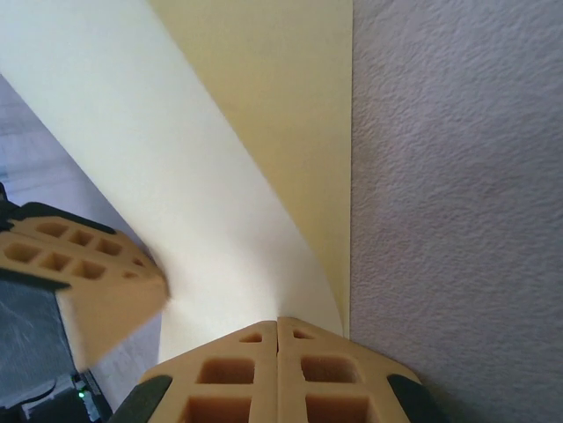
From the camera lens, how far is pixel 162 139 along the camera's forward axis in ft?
0.319

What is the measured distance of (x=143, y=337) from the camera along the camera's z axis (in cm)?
19.5

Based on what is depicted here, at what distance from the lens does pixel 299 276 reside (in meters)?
0.073

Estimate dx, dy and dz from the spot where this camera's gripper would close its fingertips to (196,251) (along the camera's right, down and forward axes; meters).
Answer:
(-0.026, -0.021, 0.012)

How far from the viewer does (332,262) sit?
0.065 meters

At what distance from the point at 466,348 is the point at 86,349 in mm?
125

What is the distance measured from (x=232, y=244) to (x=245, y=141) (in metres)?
0.029

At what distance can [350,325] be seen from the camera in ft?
0.223

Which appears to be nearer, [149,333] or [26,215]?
[26,215]

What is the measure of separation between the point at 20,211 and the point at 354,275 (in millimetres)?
145

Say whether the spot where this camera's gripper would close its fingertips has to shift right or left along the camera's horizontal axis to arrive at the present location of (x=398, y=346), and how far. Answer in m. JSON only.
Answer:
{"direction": "right", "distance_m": 0.020}

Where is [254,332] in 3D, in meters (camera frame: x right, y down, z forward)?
(-0.006, 0.028, 0.079)

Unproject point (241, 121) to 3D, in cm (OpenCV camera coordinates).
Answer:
(-0.8, -1.8, 7.0)

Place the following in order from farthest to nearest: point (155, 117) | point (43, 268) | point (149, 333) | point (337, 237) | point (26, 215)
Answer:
point (149, 333), point (26, 215), point (43, 268), point (155, 117), point (337, 237)

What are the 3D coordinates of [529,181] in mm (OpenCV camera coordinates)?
(28, -3, 39)

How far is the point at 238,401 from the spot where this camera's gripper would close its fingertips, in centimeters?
3.7

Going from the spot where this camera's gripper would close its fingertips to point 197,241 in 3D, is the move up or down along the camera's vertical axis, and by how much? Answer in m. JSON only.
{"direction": "up", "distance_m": 0.025}

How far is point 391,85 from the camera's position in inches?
1.79

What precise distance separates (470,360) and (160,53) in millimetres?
88

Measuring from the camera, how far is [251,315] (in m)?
0.094

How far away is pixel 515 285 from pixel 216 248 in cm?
7.0

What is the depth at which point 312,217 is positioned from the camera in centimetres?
6.4

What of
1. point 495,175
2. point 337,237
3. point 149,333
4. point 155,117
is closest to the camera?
point 495,175

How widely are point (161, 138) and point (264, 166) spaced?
42mm

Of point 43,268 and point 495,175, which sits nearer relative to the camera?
point 495,175

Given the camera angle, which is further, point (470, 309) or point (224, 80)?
point (224, 80)

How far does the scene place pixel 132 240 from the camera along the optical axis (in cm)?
15.8
